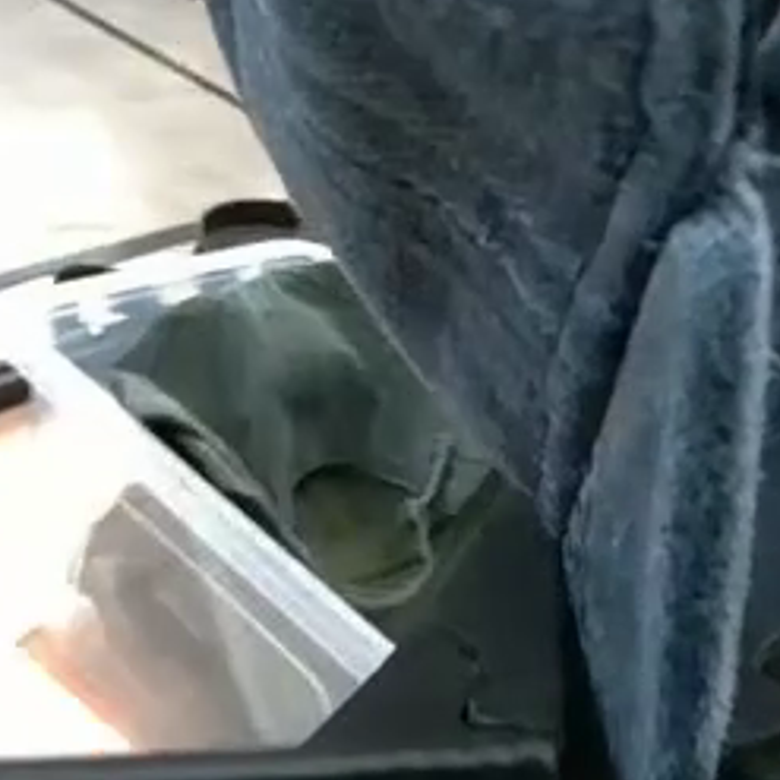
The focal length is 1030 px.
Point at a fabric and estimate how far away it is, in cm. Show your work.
Pixel: (263, 377)
Opposite edges: (188, 300), (447, 527)
Span in the image = √((447 - 188)² + (527 - 300)²) = 344 px
Real span ≈ 14.8 cm
Distance = focal length × real span / span in the image = 1030 × 14.8 / 344 = 44.3 cm
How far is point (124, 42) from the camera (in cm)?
376.2
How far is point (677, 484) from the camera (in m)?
0.069
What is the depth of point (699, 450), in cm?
6.9
